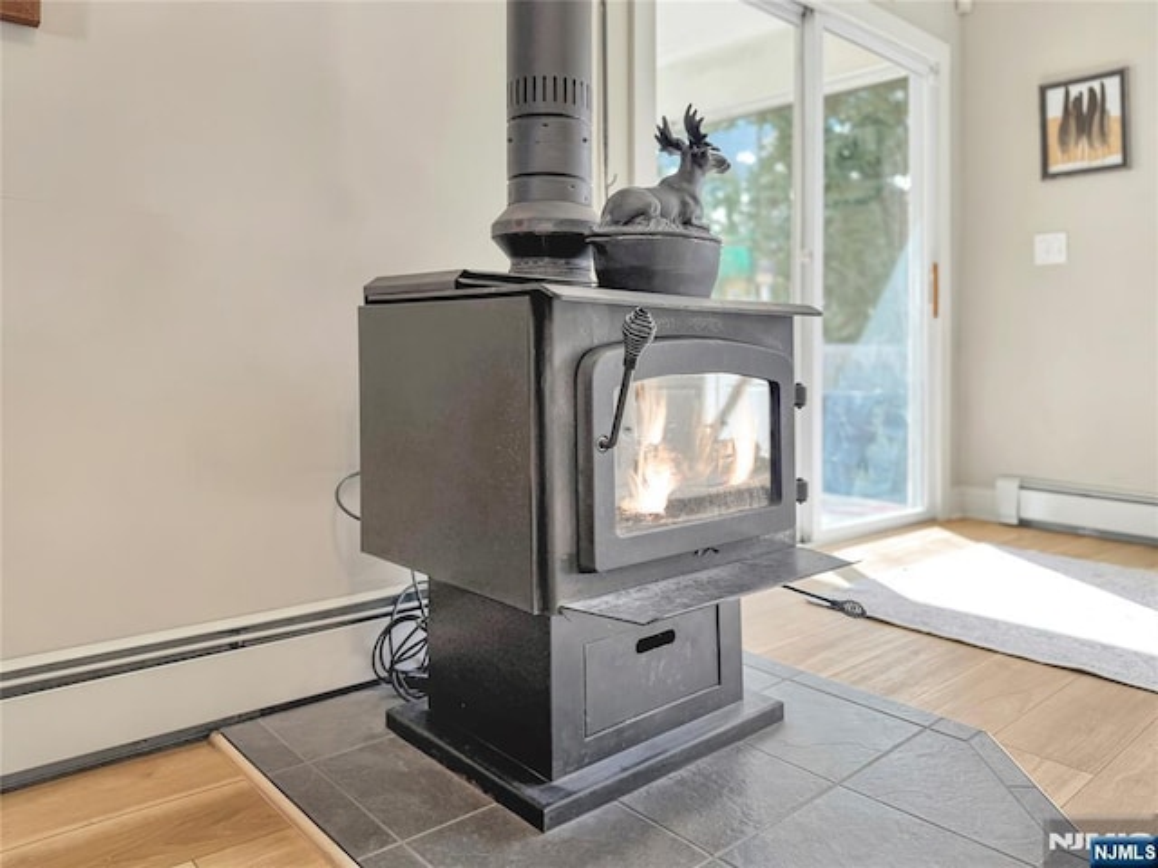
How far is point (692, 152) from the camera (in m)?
1.512
